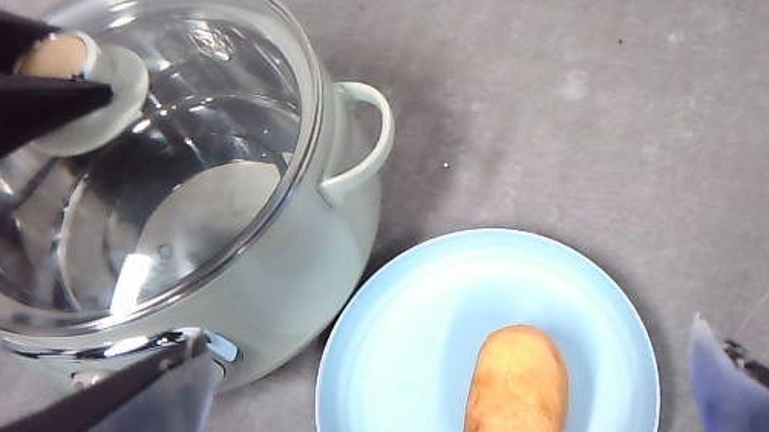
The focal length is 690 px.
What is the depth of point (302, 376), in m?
0.450
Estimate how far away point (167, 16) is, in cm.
44.9
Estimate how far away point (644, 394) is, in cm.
39.4
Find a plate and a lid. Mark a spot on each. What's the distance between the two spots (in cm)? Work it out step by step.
Plate: at (460, 282), depth ≈ 45.3 cm
Lid: at (92, 236), depth ≈ 47.7 cm
Gap in the image plane ≈ 25.4 cm
Depth gap = 47.7 − 45.3 = 2.4 cm
Distance = √(gap in the image plane² + depth gap²) = √(25.4² + 2.4²) = 25.5 cm
